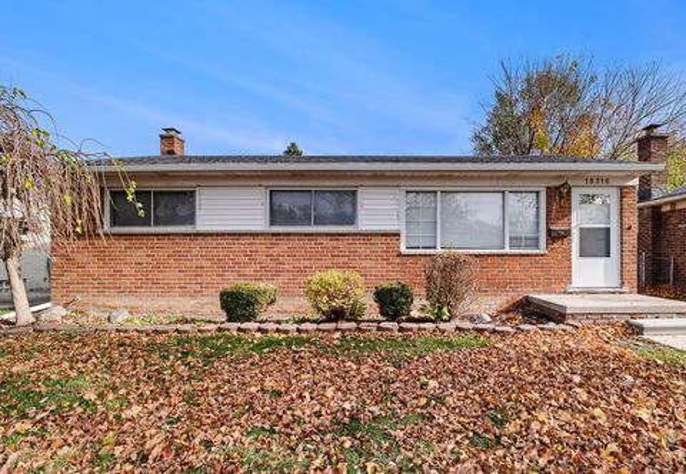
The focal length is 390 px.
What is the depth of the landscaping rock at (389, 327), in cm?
573.4
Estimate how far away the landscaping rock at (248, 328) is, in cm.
574.2
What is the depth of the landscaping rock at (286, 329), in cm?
570.3
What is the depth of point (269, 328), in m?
5.723
